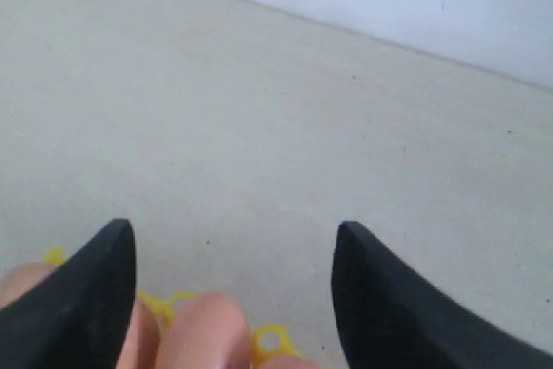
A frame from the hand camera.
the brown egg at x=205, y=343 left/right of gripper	left
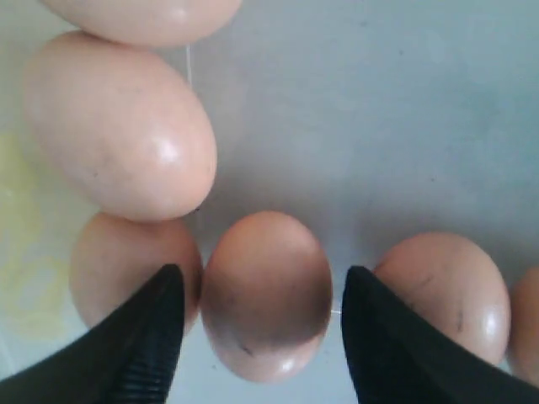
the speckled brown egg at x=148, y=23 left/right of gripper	left
